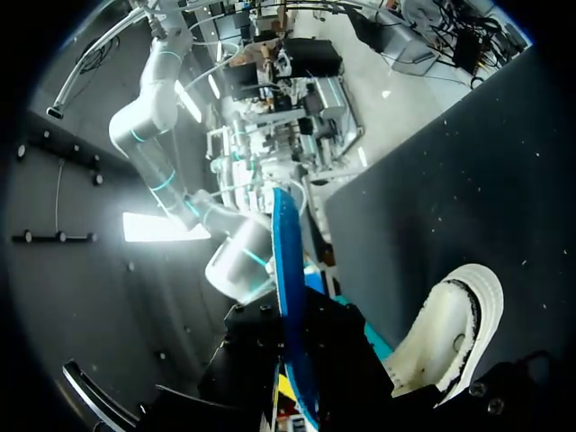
Is it the point at <425, 202> or the point at <229, 276> that's closer to the camera?
Answer: It looks like the point at <425, 202> is nearer.
Which is farther from the spot the photo was taken from, the point at <157, 213> or the point at <194, 178>?
Answer: the point at <194, 178>
The point at <376, 326> vs the point at <216, 80>, which is nearer the lens?
Answer: The point at <376, 326> is nearer.
How far does the point at <146, 269> lie from the point of view of this shot?
Answer: Maybe 2.28 meters.
